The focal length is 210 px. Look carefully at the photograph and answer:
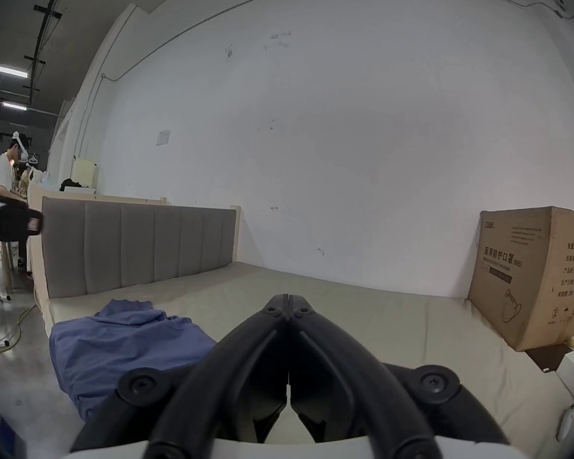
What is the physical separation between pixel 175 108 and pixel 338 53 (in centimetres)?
165.9

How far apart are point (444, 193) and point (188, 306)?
132.3 centimetres

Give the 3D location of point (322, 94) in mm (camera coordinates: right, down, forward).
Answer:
(232, -874, 1169)

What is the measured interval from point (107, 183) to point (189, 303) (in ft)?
10.285

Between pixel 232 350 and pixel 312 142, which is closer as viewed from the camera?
pixel 232 350

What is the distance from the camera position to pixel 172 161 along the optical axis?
1.735 metres

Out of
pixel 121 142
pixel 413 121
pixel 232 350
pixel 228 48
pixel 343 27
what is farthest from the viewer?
pixel 121 142

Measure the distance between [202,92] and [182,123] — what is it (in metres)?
0.347

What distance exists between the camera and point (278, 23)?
1.259 metres

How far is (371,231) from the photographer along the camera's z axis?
1.108 metres

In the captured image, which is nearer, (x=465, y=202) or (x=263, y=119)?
(x=465, y=202)

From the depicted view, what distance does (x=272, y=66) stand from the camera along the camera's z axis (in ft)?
4.261

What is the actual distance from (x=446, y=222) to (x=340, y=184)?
2.124 ft

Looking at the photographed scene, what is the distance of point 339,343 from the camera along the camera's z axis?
70 mm

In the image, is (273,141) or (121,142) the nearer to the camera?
(273,141)

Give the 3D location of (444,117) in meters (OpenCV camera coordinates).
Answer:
(0.919, -0.617, 0.875)

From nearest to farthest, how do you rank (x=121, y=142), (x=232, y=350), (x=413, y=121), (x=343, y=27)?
(x=232, y=350), (x=413, y=121), (x=343, y=27), (x=121, y=142)

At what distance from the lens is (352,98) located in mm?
1095

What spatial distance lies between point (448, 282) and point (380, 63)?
4.617 feet

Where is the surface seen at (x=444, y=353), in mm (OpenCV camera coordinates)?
(480, 396, 464)

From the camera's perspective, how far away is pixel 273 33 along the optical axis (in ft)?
4.202

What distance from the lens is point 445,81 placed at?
0.829 metres

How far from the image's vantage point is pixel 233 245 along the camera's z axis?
55.67 inches
